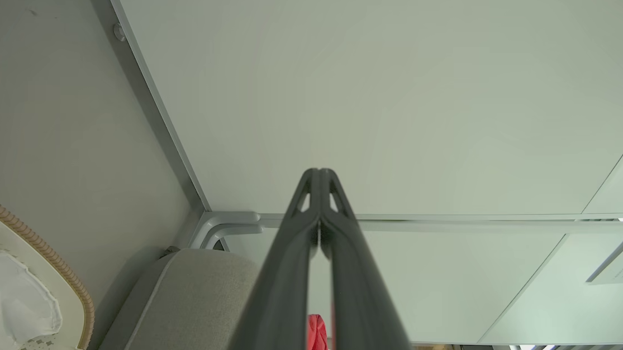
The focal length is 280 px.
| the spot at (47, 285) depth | 36.0 cm. |
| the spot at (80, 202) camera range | 51.9 cm. |
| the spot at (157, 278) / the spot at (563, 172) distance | 102.9 cm. |
